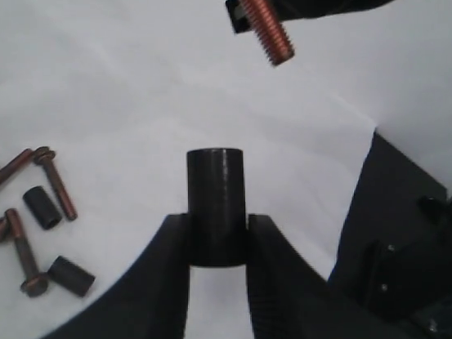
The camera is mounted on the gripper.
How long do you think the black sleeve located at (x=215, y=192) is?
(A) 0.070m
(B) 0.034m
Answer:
B
